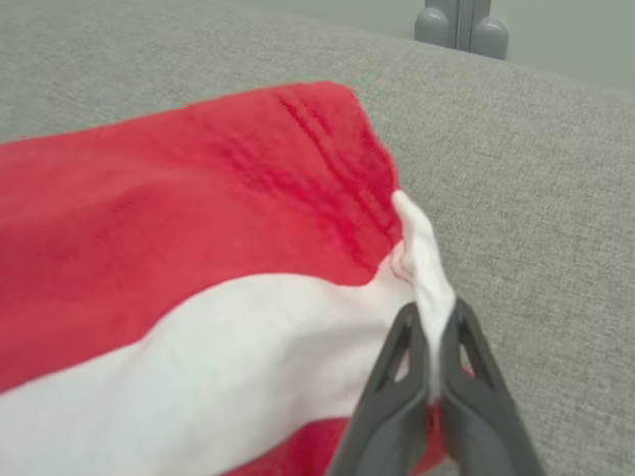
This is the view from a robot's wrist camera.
Input: Can you tell how far point (575, 372) is from the camera? No need to be exact. Reply in plain English.
Output: Roughly 0.12 m from the viewpoint.
Input: What is the depth value of point (114, 253)? No need to be exact. Reply in plain English.
Output: It's roughly 0.14 m from the lens.
Input: camera to point (583, 271) distance pls
No need to be exact. Reply in plain English.
Output: About 0.14 m.
Input: What depth does the camera see point (545, 51) at? No need to be exact. Reply in plain English.
Output: I'd estimate 0.52 m.
Input: At what distance from the camera does point (113, 176) appear? No need to be exact. Reply in plain English.
Output: The camera is 0.16 m from point (113, 176).
Input: Say whether point (469, 144) is located less than 0.12 m from the camera that shot this.
Output: no
